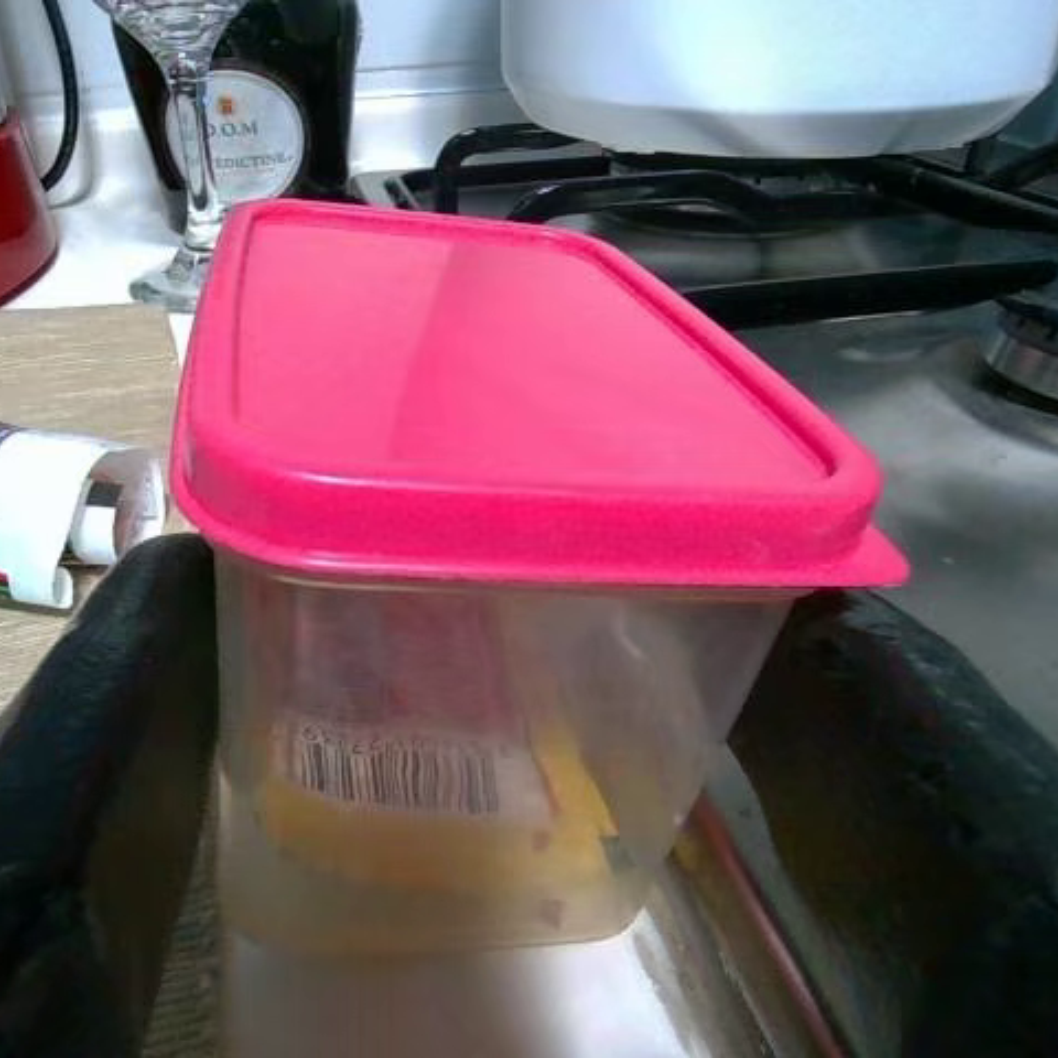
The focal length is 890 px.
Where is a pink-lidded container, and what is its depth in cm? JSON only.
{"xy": [519, 516], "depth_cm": 6.6}
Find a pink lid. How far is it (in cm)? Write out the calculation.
Position in the image: (424, 395)
Endpoints: (187, 377), (845, 435)
Span in pixels = √((845 - 187)² + (435 - 377)²) = 661 px
Real span ≈ 6.2 cm
Depth = focal length × real span / span in pixels = 890 × 6.2 / 661 = 8.3 cm
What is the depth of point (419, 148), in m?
0.474
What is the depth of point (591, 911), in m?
0.108
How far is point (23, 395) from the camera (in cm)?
23.8
